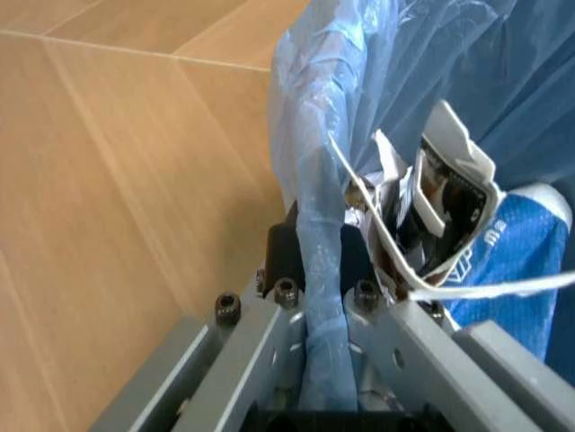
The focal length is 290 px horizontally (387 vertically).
Of the spot at (158, 263) and the spot at (269, 41), the more remote from the camera is the spot at (269, 41).
Between the spot at (119, 240) and the spot at (196, 78), the lens is nearest to the spot at (119, 240).
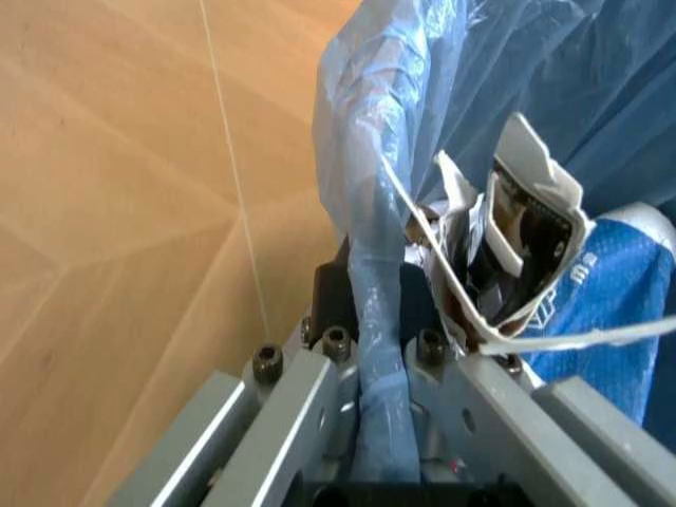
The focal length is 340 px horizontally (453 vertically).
Of the spot at (66, 438) and the spot at (236, 87), the more remote from the camera is the spot at (236, 87).
